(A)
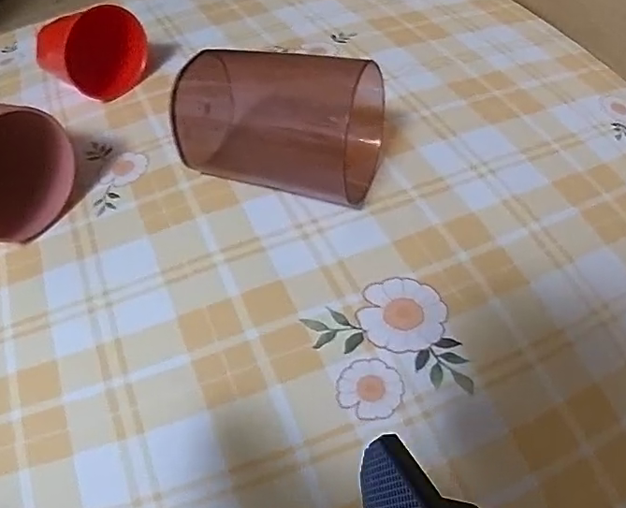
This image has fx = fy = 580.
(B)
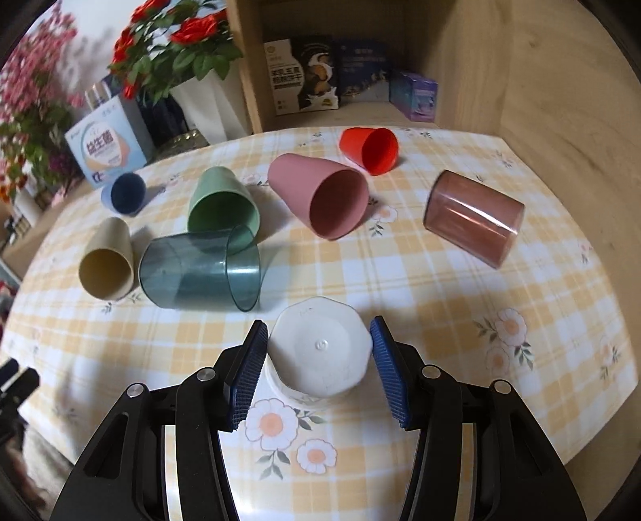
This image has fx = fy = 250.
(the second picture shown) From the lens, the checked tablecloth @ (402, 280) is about 8.3 inches away.
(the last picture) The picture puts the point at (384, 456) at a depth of 4.8 inches.
